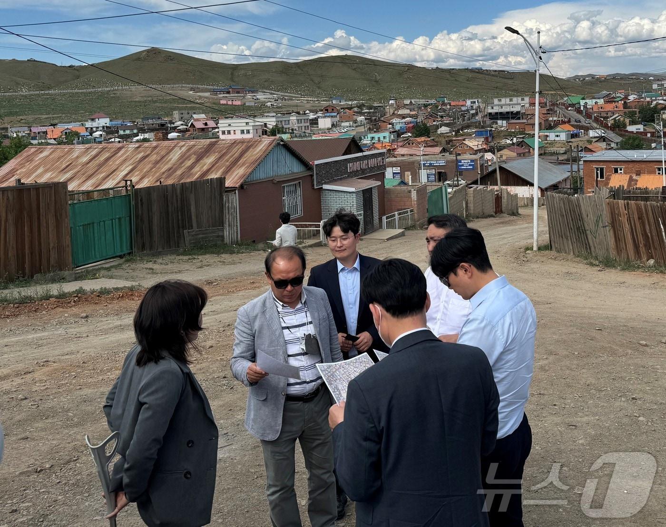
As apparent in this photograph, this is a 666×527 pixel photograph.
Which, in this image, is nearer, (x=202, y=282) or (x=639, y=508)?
(x=639, y=508)

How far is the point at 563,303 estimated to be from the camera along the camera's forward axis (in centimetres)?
1245

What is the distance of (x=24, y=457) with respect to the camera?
18.1ft

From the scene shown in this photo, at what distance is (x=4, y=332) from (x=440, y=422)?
9.50 m

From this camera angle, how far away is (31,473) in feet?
17.0

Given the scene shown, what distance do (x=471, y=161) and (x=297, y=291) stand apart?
6581cm

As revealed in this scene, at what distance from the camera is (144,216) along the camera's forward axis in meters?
18.5

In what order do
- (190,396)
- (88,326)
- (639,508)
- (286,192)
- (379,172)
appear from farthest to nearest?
(379,172)
(286,192)
(88,326)
(639,508)
(190,396)

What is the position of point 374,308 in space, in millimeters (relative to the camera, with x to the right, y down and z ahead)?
(155, 167, 2518)

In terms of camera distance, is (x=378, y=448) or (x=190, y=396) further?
(x=190, y=396)

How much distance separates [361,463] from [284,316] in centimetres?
173

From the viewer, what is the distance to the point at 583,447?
17.5 feet

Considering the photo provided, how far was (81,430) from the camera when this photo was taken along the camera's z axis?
6.12 meters

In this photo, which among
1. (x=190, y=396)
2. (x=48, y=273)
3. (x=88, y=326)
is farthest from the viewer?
(x=48, y=273)

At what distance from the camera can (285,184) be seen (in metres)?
26.2

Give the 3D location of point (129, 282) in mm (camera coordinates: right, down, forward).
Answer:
(-4332, 395, 14367)

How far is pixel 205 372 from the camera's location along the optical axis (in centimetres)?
775

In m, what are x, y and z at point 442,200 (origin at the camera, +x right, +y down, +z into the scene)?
(5.97, -3.44, 36.91)

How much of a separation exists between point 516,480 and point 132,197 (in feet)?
53.9

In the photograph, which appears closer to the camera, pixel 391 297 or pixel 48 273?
pixel 391 297

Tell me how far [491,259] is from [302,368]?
1668 centimetres

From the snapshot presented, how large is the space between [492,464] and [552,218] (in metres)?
17.8

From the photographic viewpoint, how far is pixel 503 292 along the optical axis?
3.05m
